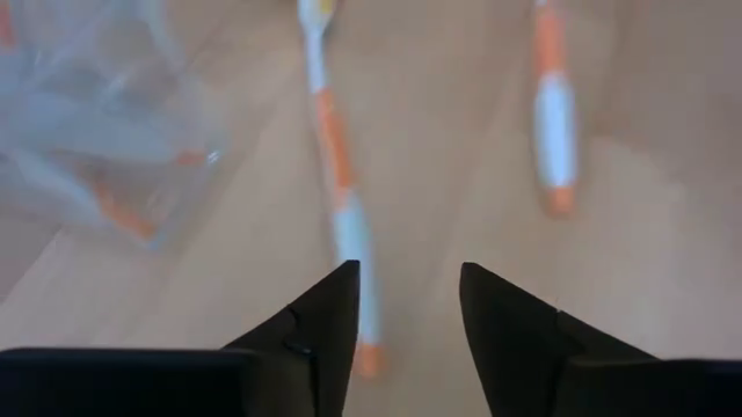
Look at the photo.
How far is the toothbrush near x=369, y=363 displaced vertically from the end effector's aim, in the end effector frame? Tell me briefly.
45 mm down.

What's the forward offset of the toothbrush near x=369, y=363 from the fingertips along the tool axis? Tell me briefly.
Still 15 mm.

In which direction and by how much should the end effector translate sideways to align with the toothbrush near x=369, y=363? Tell me briefly.
Around 12 mm to the left.

